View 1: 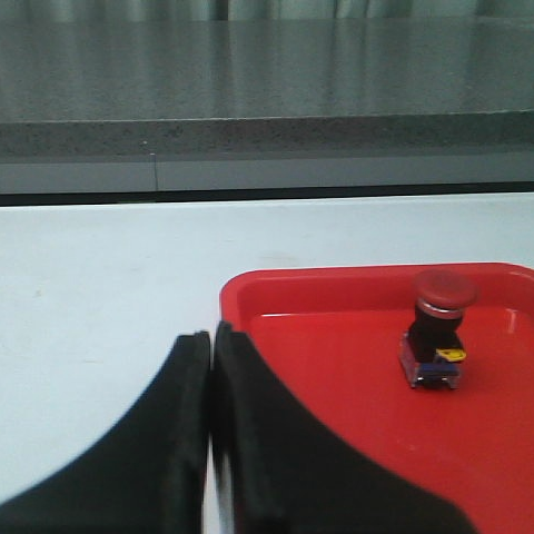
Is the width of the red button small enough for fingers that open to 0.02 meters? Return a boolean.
false

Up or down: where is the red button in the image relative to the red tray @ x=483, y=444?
up

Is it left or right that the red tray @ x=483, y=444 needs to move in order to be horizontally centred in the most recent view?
left

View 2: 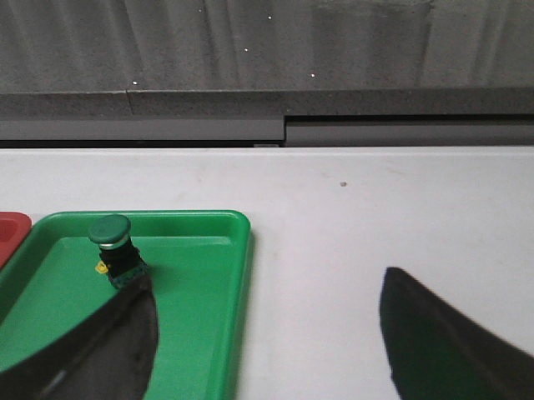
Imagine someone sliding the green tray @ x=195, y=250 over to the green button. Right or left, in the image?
left

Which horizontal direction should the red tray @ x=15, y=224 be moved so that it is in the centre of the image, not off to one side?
right

